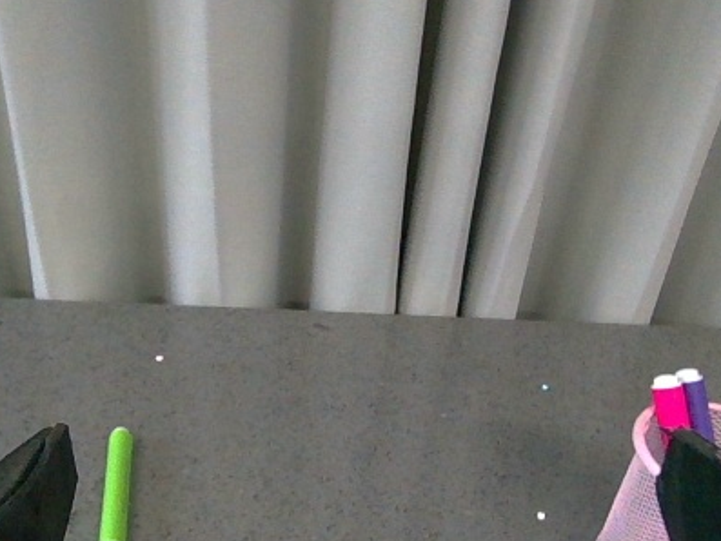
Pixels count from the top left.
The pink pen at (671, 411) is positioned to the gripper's right.
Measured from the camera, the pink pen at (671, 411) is 14.9 inches away.
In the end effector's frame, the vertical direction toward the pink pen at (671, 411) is down.
